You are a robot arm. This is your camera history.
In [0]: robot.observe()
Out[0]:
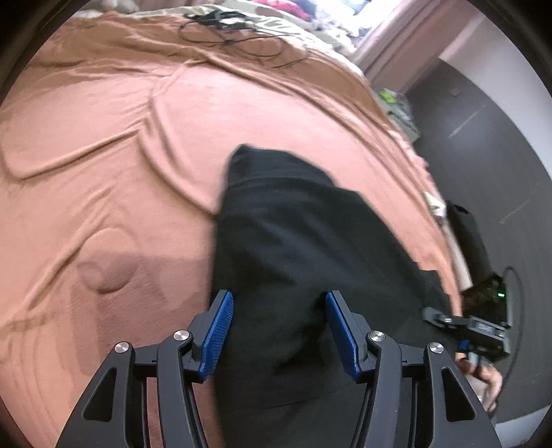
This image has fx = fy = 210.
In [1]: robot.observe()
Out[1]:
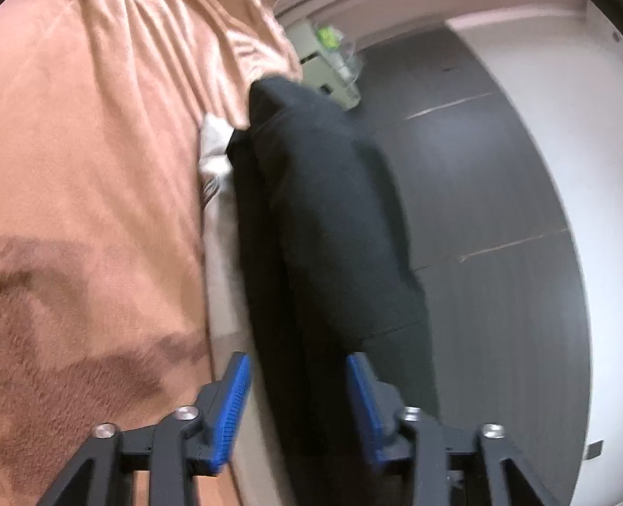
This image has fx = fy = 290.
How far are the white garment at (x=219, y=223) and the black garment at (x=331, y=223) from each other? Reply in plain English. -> Best guess: 10.1 centimeters.
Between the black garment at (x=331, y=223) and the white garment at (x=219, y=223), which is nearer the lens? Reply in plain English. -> The black garment is nearer.
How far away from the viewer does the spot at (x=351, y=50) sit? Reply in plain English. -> I'd say 122.0 centimeters.
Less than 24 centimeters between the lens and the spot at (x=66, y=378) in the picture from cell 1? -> Yes
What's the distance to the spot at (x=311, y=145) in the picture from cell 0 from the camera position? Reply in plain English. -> That's 31.4 centimeters.
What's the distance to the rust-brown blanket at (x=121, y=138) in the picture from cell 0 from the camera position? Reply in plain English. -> Close to 17.7 centimeters.
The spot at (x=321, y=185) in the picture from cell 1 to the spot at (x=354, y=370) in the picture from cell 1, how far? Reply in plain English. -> Approximately 10.8 centimeters.
